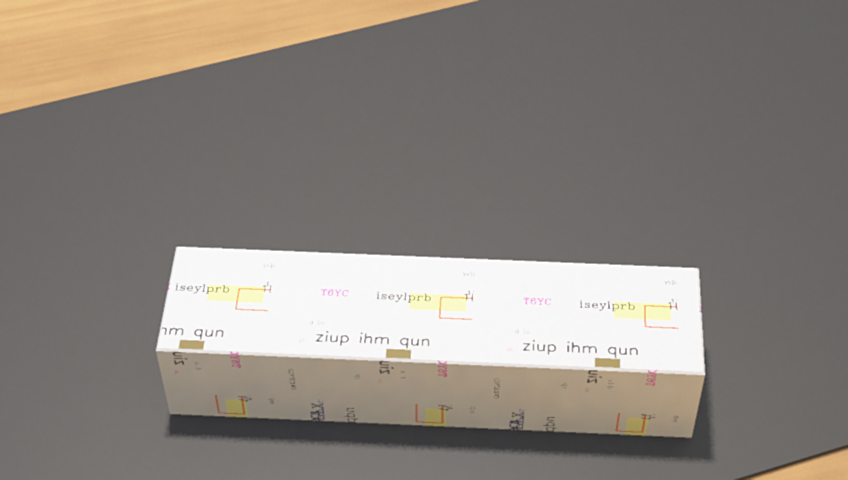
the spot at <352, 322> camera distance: 0.578 m
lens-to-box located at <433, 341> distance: 0.573 m
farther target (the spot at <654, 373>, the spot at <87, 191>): the spot at <87, 191>
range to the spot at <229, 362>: 0.575 m
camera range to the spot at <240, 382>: 0.584 m
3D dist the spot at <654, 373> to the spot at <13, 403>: 0.230 m
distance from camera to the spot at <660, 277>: 0.590 m
